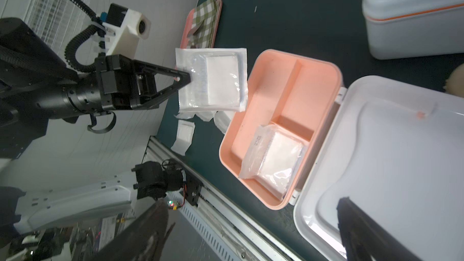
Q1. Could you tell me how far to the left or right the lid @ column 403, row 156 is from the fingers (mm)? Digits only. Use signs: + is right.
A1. 186

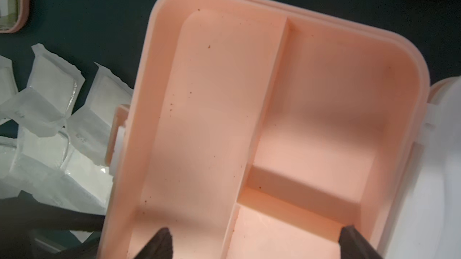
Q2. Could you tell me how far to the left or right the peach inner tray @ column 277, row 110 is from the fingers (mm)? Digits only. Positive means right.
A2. 18

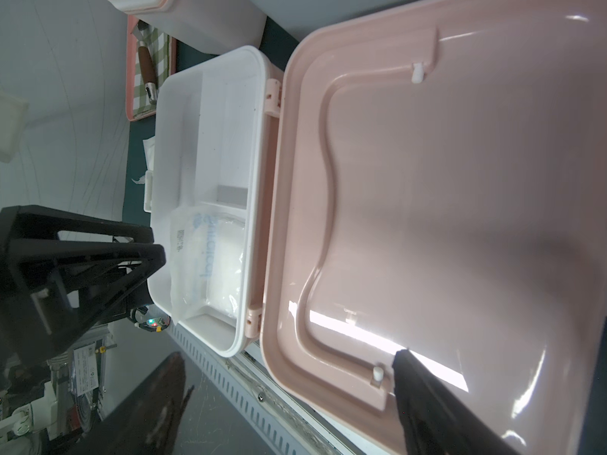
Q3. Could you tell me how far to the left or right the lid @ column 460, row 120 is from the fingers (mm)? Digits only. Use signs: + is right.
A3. 94

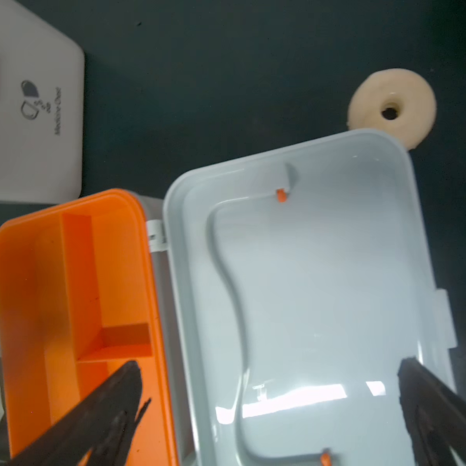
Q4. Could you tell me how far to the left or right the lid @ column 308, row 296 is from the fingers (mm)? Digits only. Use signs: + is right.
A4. 30

